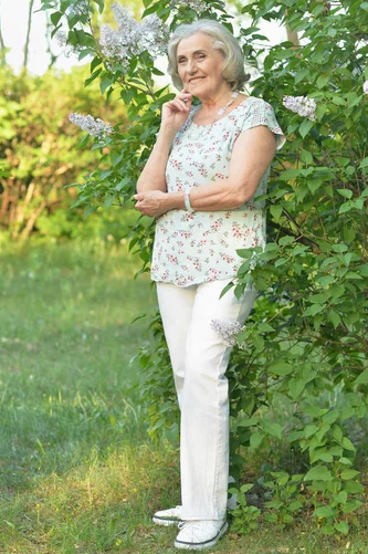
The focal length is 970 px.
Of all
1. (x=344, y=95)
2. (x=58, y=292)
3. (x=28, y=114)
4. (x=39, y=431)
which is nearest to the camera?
(x=344, y=95)

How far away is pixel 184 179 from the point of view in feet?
12.1

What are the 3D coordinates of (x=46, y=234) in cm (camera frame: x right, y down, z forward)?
(-176, -54, 1250)

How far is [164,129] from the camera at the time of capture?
376 centimetres

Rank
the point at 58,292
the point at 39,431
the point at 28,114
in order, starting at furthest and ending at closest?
1. the point at 28,114
2. the point at 58,292
3. the point at 39,431

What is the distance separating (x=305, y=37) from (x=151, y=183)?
80 cm

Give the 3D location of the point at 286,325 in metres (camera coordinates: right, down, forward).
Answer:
(0.41, 0.19, 3.89)

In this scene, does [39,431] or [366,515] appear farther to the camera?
[39,431]

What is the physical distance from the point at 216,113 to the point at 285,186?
0.40 metres

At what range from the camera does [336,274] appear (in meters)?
3.33

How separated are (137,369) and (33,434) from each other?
61.6 inches

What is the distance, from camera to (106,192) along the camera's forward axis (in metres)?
4.00

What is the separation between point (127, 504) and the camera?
413 cm

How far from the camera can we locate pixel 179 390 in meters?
3.89

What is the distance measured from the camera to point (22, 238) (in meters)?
12.3

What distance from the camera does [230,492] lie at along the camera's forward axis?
3.79 metres

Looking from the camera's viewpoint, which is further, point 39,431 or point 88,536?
point 39,431

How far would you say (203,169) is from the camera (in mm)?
3630

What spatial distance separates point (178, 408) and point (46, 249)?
8.09 m

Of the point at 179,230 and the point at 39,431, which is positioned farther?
the point at 39,431

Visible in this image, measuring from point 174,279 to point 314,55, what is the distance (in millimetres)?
975

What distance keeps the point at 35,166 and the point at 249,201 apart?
8.99 meters

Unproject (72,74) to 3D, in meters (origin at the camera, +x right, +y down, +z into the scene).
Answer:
(-1.45, -2.62, 12.57)
